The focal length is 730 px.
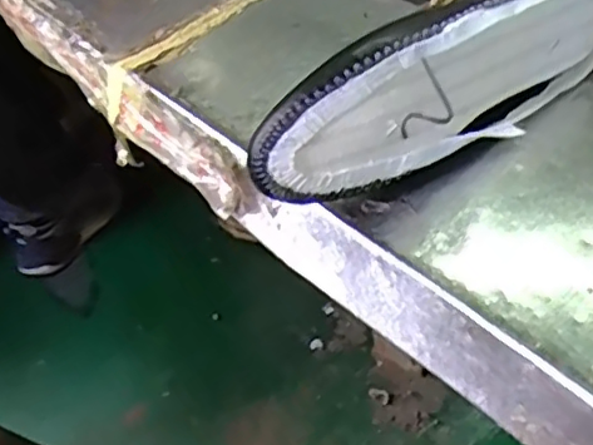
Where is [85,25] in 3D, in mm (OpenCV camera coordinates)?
(-211, -198, 737)

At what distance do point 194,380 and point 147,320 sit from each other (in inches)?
6.44

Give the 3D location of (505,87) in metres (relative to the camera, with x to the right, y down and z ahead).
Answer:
(0.139, -0.090, 0.481)

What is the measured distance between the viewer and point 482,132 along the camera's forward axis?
18.77 inches

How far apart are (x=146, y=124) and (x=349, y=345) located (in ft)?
2.339

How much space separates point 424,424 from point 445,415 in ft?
0.118

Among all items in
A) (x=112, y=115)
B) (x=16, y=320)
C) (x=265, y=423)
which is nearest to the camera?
(x=112, y=115)

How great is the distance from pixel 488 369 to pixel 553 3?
24.9 centimetres

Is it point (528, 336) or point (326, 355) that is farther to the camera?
point (326, 355)

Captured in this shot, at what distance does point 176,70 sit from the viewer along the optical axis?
649 mm

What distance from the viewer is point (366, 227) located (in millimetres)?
467

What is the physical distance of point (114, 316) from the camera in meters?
1.360

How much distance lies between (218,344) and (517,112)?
898mm

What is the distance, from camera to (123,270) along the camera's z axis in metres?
1.404

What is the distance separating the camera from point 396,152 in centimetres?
45.4

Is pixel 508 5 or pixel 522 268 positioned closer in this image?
pixel 522 268

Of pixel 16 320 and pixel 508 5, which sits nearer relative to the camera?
pixel 508 5

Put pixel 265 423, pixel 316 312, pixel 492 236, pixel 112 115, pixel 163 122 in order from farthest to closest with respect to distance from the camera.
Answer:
pixel 316 312, pixel 265 423, pixel 112 115, pixel 163 122, pixel 492 236

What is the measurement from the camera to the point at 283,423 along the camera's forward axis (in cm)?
116.0

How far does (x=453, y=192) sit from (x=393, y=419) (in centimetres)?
73.7

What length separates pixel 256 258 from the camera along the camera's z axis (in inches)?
54.14

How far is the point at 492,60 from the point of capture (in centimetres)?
46.3

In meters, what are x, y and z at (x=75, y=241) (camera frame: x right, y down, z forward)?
(-0.463, 0.039, 1.552)
